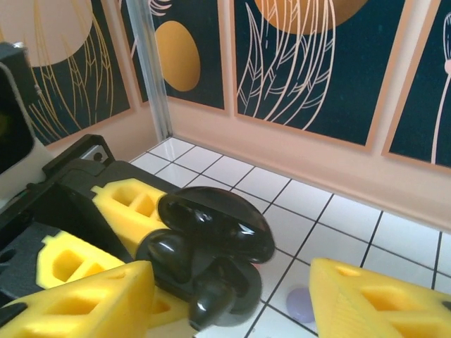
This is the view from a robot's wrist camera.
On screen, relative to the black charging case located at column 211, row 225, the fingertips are lower.
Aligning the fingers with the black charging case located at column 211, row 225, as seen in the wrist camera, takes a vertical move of 1 cm up.
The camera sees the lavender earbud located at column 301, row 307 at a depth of 41 cm.
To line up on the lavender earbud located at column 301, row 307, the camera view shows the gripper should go down.
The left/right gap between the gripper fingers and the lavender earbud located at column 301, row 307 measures 11 cm right.
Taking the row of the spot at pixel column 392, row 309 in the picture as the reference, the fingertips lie above it.
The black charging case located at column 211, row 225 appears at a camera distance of 10 cm.
